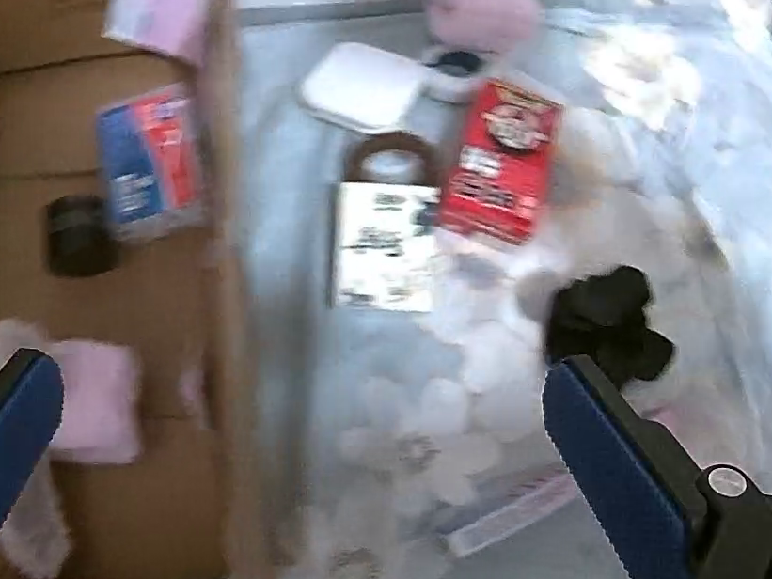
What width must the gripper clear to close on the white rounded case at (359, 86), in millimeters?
Around 68 millimeters.

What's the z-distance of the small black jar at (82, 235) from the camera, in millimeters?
Around 288 millimeters.

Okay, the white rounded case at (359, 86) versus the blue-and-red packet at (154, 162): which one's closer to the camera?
The blue-and-red packet.

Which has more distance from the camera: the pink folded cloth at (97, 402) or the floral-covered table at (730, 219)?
The floral-covered table.

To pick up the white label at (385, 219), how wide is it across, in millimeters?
Around 54 millimeters.

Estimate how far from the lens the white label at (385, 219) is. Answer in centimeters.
Around 30.4 centimeters.

